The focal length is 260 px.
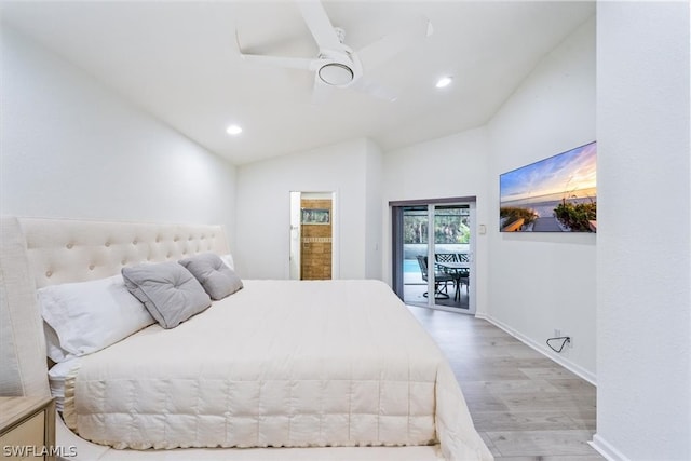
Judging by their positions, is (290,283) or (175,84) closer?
(175,84)

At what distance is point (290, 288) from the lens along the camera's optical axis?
8.49 ft

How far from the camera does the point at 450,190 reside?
402 centimetres

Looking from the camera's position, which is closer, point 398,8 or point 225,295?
point 398,8

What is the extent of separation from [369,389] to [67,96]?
235 cm

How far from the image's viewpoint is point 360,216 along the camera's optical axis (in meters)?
3.91

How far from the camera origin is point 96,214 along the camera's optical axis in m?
1.77

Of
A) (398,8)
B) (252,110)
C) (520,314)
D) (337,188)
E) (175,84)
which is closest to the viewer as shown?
(398,8)

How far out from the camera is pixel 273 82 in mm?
2105

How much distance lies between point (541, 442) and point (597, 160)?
5.45 ft

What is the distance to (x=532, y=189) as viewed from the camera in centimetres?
275

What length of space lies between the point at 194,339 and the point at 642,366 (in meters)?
2.23

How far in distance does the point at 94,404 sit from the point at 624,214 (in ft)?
8.80

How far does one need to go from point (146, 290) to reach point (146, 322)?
19cm

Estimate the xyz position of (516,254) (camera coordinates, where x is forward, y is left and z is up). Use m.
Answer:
(3.08, -2.01, -0.28)

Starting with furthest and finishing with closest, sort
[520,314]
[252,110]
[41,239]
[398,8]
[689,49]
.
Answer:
1. [520,314]
2. [252,110]
3. [398,8]
4. [41,239]
5. [689,49]

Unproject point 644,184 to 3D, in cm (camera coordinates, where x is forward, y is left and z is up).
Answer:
(125, -143, 22)

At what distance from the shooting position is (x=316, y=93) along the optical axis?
193 cm

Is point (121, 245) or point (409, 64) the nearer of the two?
point (121, 245)

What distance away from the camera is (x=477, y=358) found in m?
2.51

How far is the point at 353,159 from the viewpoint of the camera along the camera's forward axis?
155 inches

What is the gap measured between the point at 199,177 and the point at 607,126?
11.3ft

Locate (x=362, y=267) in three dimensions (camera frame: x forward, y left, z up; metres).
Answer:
(3.87, -0.25, -0.54)
